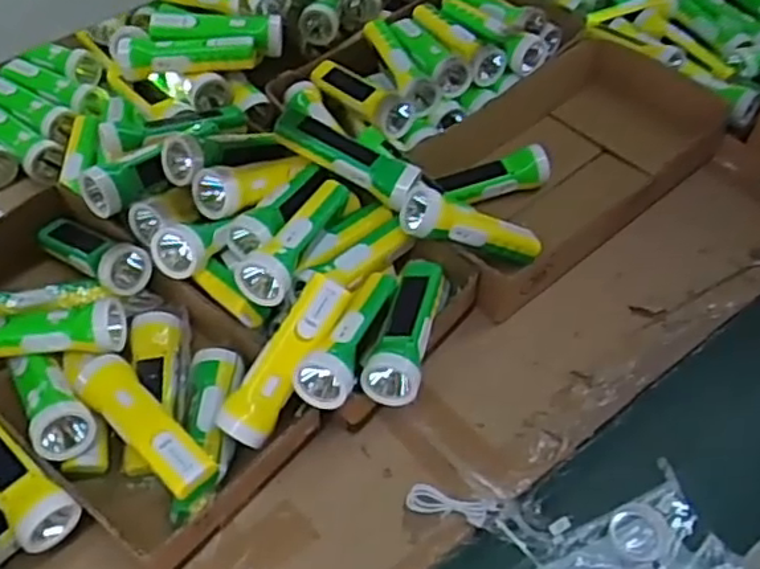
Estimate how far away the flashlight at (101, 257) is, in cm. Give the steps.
Edge pixels: (41, 228), (150, 281)
Real span: about 13.8 cm
Span in pixels = sqrt((150 - 41)^2 + (281 - 228)^2) = 121 px
Focal length: about 780 px
Depth = focal length * real span / span in pixels = 780 * 13.8 / 121 = 89.0 cm
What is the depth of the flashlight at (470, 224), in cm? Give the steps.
Edge pixels: (404, 199), (537, 256)
Real span: about 16.4 cm
Span in pixels = sqrt((537 - 404)^2 + (256 - 199)^2) = 145 px
Depth = focal length * real span / span in pixels = 780 * 16.4 / 145 = 88.2 cm
